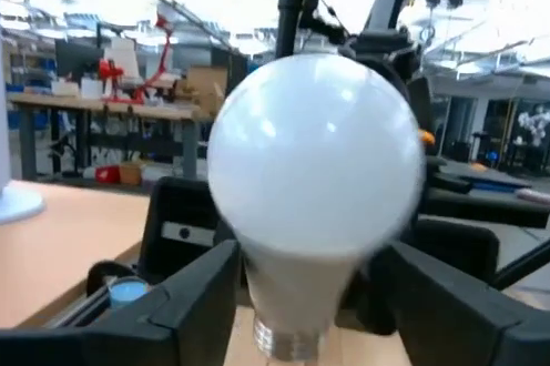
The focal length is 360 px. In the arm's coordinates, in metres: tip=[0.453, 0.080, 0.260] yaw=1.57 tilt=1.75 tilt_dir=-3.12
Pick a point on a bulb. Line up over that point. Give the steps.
Bulb: at (308, 166)
Going straight down, the gripper lands at: (302, 337)
Offset right in the image ≈ -0.006 m
Offset up in the image ≈ -0.024 m (measured parallel to the ground, though from here the point appears above the landing spot)
Image right, in the arm's axes = (cos(yaw), sin(yaw)) = (cos(1.57), sin(1.57)) = (0.001, 1.000)
Image up, in the arm's axes = (-sin(yaw), cos(yaw)) = (-1.000, 0.001)
Move = offset right · image right + offset up · image up = -0.006 · (0.001, 1.000) + (-0.024) · (-1.000, 0.001) = (0.024, -0.006) m
New position = tip + move = (0.453, 0.080) + (0.024, -0.006) = (0.477, 0.074) m
Length of the move = √(0.024² + (-0.006)²) = 0.025 m
Already lined up (within 0.02 m)? 0.025 ≥ 0.02, so no
